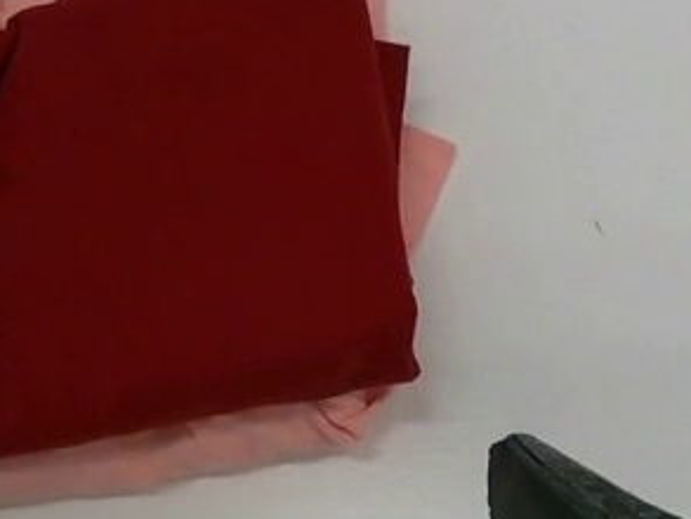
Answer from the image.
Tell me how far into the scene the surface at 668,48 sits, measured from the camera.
About 43.0cm from the camera.
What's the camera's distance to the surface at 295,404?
Around 34.4cm.
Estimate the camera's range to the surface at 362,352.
It's roughly 32.1cm from the lens.
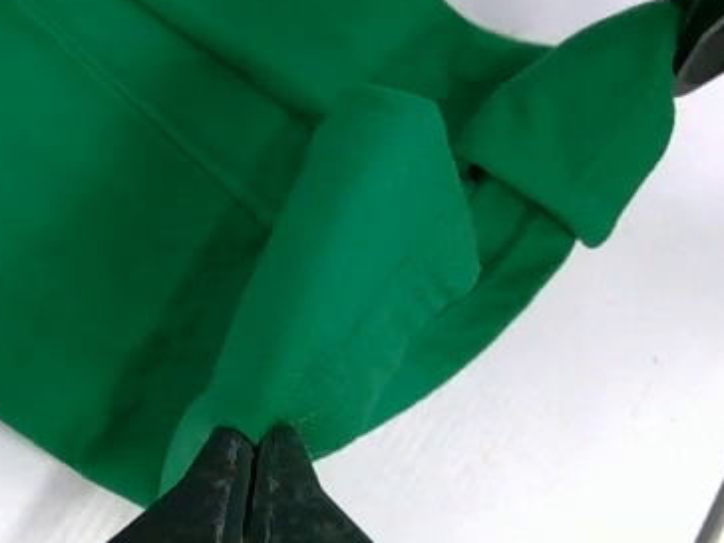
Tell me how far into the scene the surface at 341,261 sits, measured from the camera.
About 19.8cm from the camera.
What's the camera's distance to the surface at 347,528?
Around 8.9cm.
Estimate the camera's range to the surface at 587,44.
It's roughly 25.6cm from the lens.
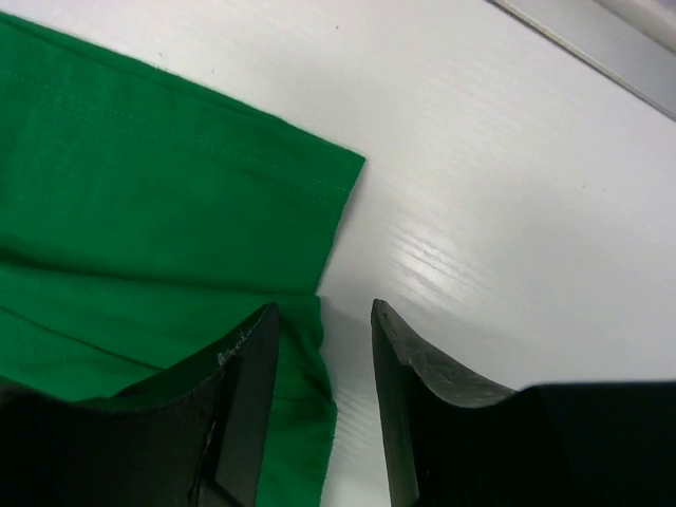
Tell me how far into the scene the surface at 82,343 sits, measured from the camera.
About 17.4cm from the camera.
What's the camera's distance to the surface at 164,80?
Around 16.3cm.
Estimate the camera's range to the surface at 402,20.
It's roughly 16.1cm from the lens.
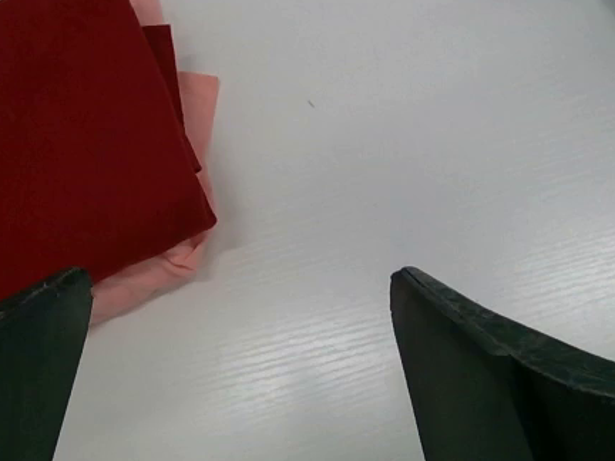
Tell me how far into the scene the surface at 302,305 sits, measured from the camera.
About 34.0cm from the camera.
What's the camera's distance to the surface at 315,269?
Around 34.5cm.
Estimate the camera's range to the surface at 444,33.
It's roughly 37.9cm from the lens.
